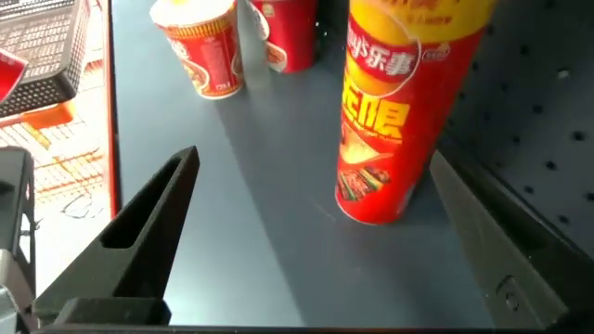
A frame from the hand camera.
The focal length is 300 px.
Please verify whether the lens is less than 0.1 m from the chips can located at (399, 121).
nope

Camera-to-point (513, 300) range?
0.075 m, roughly.

Distance of point (451, 81) from the lens?
I'd say 0.144 m.

is point (424, 268) closer than 0.12 m to the camera
nope

Let me know the depth of point (66, 69).
Depth: 0.580 m.

how far is the chips can located at (399, 121) from point (399, 100) in real life
My estimate is 0.015 m.

